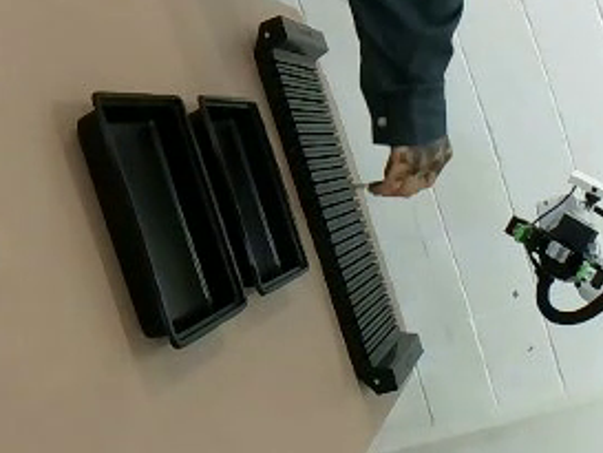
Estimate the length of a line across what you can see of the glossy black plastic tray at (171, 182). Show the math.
Real size ≈ 18.9 cm
Edge pixels: (123, 95), (200, 337)
Size in pixels = sqrt((200 - 123)^2 + (337 - 95)^2) = 254 px
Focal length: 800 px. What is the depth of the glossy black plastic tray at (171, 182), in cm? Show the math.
Distance = focal length * real size / size in pixels = 800 * 18.9 / 254 = 59.5 cm
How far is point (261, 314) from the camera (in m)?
0.761
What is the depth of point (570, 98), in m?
1.983
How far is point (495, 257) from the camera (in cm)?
209.7
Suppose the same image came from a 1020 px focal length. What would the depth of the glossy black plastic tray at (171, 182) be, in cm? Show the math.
Distance = focal length * real size / size in pixels = 1020 * 18.9 / 254 = 75.9 cm
